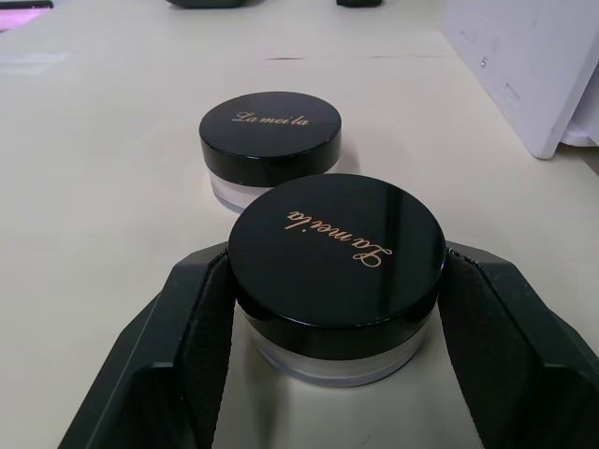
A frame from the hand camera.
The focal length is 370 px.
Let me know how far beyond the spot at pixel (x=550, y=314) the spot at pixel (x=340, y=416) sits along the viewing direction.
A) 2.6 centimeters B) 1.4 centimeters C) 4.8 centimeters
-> A
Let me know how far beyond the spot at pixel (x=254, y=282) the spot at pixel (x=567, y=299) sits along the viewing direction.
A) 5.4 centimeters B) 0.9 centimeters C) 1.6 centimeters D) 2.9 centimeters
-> D
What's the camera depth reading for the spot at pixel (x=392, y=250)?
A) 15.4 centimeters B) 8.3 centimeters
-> B
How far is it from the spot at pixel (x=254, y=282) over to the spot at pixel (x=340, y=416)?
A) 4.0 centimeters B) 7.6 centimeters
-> A
